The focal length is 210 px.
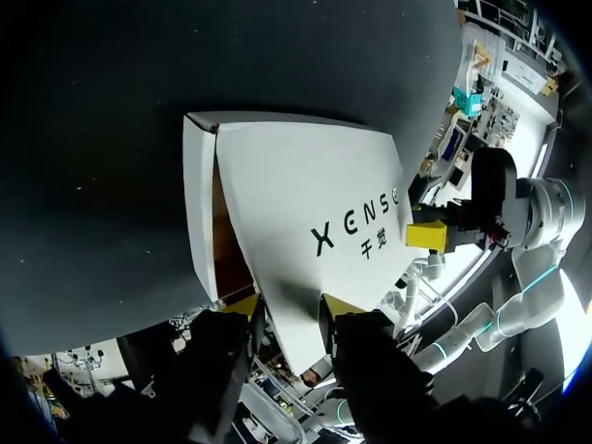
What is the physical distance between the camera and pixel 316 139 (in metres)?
0.118

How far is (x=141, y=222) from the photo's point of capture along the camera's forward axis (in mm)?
110

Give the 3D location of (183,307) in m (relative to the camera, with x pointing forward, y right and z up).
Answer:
(0.196, -0.129, -0.099)

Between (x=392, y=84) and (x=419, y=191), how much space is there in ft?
3.531

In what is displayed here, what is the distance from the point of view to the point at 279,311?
0.360 ft

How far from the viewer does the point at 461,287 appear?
3425 millimetres

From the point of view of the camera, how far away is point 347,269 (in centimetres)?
14.9

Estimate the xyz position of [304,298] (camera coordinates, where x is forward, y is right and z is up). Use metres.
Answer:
(0.121, 0.005, -0.047)

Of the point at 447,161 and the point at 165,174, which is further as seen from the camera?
the point at 447,161

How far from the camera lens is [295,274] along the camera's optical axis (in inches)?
4.56

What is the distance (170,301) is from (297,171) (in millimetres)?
185

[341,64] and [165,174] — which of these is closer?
[165,174]

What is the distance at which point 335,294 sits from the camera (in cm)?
14.0

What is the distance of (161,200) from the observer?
0.114m

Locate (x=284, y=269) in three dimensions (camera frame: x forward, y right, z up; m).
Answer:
(0.111, -0.006, -0.026)

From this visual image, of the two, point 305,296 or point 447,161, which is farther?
point 447,161

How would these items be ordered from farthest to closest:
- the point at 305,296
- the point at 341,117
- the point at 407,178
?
1. the point at 407,178
2. the point at 341,117
3. the point at 305,296

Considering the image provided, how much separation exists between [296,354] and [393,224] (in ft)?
0.529

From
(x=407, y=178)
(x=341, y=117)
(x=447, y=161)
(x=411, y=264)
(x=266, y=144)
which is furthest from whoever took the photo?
(x=447, y=161)

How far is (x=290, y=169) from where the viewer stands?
4.22 inches

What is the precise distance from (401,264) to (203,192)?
0.764 feet

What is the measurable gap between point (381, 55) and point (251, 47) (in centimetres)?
15.7

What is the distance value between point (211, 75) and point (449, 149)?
14.385 feet
